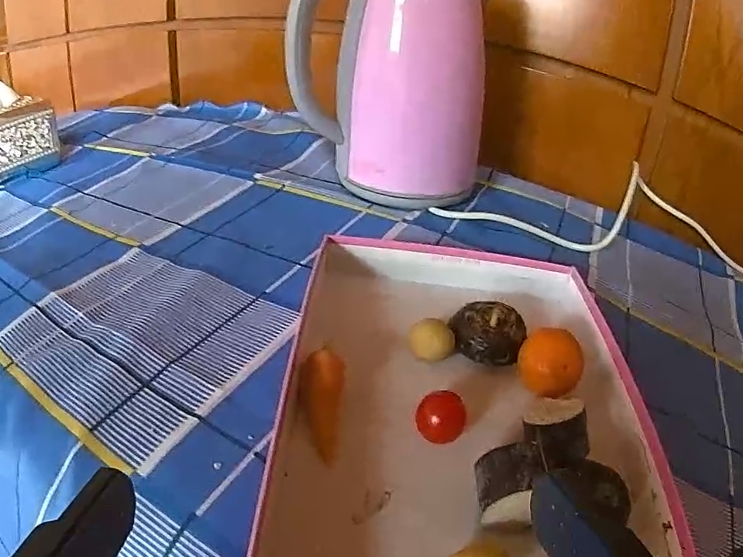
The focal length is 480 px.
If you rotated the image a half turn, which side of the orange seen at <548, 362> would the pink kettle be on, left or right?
Right
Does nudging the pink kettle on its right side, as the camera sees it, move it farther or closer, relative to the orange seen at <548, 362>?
Farther
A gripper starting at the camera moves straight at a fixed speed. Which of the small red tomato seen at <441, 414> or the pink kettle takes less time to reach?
The small red tomato
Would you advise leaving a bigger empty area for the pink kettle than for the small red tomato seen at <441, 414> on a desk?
Yes
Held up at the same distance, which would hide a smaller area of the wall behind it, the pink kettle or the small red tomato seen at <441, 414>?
The small red tomato
